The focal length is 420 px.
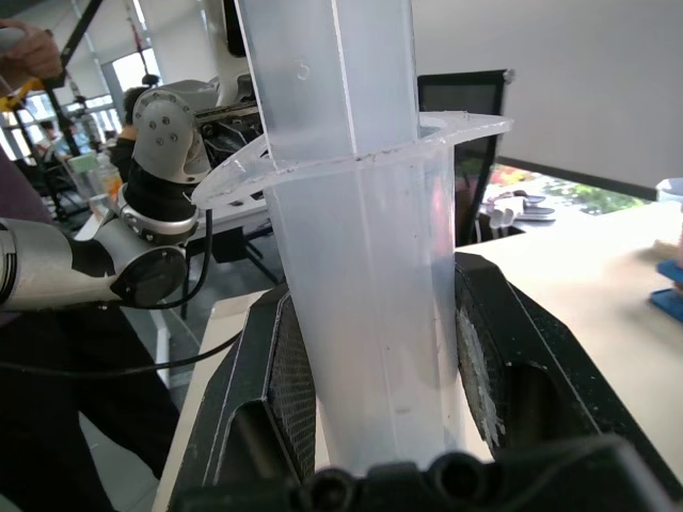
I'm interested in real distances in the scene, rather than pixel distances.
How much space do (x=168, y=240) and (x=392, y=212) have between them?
319 millimetres

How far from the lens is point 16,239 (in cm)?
27.7

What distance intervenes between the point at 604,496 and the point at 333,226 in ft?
0.166

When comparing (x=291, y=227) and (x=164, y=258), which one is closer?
(x=291, y=227)

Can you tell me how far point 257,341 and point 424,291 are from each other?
0.031 meters

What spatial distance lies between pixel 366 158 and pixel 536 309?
37 mm

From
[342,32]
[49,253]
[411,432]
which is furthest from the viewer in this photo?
[49,253]

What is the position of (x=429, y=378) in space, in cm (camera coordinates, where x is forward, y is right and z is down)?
(8.3, 1.8, 2.4)

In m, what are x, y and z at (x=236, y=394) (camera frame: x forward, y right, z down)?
(0.063, -0.015, 0.021)

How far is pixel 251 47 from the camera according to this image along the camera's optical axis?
0.065m

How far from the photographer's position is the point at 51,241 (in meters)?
0.299

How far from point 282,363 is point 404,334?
0.076 ft

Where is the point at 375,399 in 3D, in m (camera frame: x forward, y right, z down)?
(0.084, 0.008, 0.029)

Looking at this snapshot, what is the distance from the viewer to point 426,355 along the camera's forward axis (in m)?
0.081

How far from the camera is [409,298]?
0.247ft

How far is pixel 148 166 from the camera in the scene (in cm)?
30.8

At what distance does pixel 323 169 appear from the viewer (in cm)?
6.6

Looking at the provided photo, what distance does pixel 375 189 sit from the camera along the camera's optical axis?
6.6 cm

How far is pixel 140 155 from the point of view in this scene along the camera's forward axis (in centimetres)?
30.4

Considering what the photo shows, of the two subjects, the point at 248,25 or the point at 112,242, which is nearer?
the point at 248,25

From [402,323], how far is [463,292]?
0.041ft

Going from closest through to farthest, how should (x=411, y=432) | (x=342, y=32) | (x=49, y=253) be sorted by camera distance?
(x=342, y=32) → (x=411, y=432) → (x=49, y=253)
